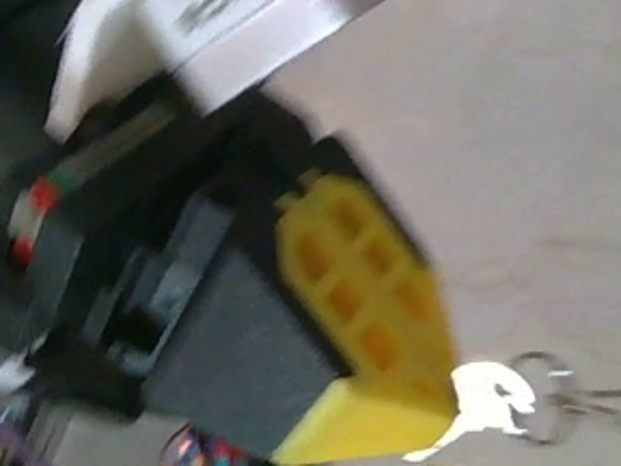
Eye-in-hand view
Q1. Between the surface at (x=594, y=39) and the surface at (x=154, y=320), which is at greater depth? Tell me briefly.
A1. I think the surface at (x=594, y=39).

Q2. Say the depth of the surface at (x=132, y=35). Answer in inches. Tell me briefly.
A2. Estimated at 6.0 in.

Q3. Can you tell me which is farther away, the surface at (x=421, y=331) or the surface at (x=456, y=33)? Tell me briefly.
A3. The surface at (x=456, y=33) sits farther back.

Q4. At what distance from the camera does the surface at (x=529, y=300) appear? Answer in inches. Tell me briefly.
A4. Looks like 13.9 in.

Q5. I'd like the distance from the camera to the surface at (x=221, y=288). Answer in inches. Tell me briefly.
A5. 6.6 in from the camera.

